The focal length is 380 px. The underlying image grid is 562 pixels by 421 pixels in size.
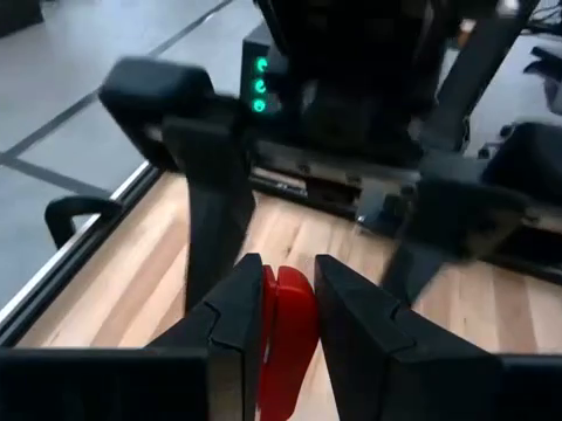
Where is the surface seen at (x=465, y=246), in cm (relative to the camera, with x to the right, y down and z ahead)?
(6.0, 1.2, 12.7)

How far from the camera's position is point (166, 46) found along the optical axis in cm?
304.6

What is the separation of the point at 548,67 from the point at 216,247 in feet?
8.15

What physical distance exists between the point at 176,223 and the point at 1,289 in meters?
1.21

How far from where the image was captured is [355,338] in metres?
0.07

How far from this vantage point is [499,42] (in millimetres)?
412

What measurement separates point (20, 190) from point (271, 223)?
65.71 inches

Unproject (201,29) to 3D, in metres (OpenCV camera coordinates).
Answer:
(-0.718, -1.633, 3.381)

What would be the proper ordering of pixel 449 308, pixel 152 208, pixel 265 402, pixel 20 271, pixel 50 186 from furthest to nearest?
pixel 50 186 > pixel 20 271 > pixel 152 208 > pixel 449 308 > pixel 265 402

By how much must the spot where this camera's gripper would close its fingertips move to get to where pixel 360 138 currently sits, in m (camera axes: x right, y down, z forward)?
(0.025, -0.045, 0.026)

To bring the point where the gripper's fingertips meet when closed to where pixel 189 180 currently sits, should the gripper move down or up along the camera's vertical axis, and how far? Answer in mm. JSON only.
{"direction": "up", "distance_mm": 31}

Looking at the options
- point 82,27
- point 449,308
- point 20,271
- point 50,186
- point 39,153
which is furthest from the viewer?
point 82,27

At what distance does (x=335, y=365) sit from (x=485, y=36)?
442mm

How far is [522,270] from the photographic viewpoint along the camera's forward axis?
21.40 inches

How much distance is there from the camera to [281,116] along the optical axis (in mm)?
144

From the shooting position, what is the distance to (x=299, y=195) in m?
0.58

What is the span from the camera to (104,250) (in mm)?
475

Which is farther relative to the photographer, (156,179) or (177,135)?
(156,179)

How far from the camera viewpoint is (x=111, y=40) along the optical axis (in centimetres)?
302.9

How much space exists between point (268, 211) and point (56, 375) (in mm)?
534

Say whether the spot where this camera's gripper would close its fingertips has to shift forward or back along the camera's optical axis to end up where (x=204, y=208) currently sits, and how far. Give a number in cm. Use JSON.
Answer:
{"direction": "forward", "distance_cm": 2.6}

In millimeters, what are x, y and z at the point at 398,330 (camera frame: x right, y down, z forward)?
(20, 20, 65)

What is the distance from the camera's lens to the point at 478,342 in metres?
0.46

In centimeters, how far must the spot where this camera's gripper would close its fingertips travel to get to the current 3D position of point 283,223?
44.1

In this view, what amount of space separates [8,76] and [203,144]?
310.1 cm

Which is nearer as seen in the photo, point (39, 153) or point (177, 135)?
point (177, 135)

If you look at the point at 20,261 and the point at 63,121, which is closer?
the point at 20,261
